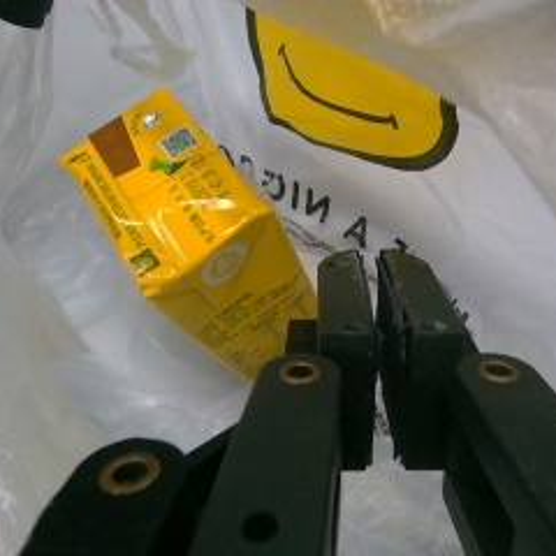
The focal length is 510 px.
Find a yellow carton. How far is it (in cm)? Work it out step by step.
Location: (188, 228)
Edges: (137, 284), (249, 186)
Apparent span = √((249 − 137)² + (284 − 186)²) = 149 px
Real span ≈ 3.8 cm
Depth = focal length × real span ÷ apparent span = 510 × 3.8 ÷ 149 = 13.0 cm
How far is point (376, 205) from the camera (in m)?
0.248
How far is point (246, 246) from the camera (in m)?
0.136
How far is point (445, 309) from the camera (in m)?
0.085
